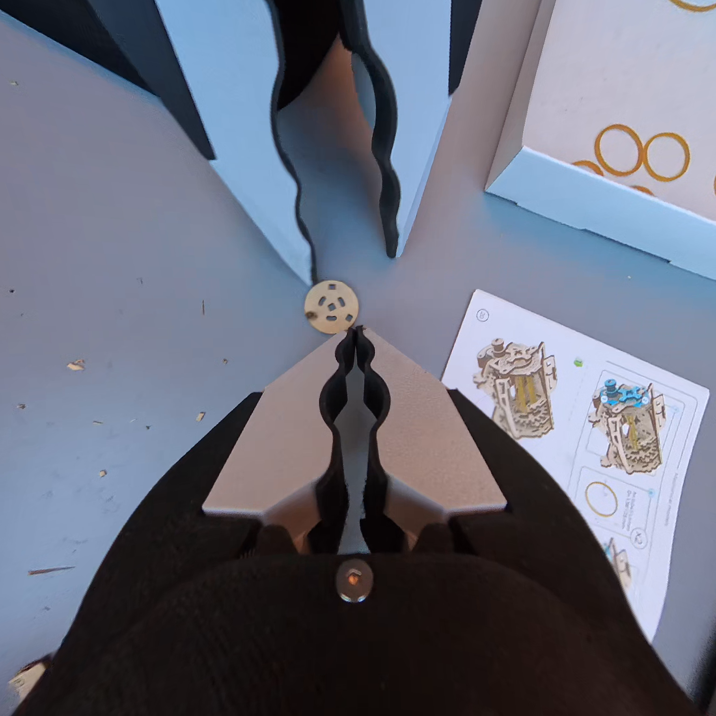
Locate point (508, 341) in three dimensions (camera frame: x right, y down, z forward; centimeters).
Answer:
(7.8, -0.8, 16.3)

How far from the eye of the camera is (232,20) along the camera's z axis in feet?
0.254

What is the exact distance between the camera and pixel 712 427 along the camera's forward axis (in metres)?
0.171

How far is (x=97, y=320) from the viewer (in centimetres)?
14.6

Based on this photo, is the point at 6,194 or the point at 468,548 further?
the point at 6,194

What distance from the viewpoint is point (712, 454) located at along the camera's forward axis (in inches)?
6.71

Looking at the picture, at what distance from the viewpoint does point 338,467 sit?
0.074 m

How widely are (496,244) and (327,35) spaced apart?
0.426 feet

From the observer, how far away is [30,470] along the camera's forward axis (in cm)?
14.0

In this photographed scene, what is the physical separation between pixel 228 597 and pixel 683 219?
214 millimetres

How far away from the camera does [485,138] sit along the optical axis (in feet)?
0.548

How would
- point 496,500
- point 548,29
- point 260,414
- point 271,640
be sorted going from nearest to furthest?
point 271,640, point 496,500, point 260,414, point 548,29

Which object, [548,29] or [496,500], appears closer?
[496,500]

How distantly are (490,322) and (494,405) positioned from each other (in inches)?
1.68

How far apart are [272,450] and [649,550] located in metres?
0.204

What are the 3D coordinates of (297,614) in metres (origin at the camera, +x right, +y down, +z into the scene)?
(-0.009, 0.038, 0.046)

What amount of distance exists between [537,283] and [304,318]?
0.401 ft

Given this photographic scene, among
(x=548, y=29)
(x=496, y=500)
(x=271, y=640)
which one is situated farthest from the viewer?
(x=548, y=29)

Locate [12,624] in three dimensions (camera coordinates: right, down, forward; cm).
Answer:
(-14.9, 11.5, 13.7)

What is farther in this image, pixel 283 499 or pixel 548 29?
pixel 548 29

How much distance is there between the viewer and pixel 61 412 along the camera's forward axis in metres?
0.143

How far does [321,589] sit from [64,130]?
0.705ft

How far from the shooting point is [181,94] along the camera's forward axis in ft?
0.275
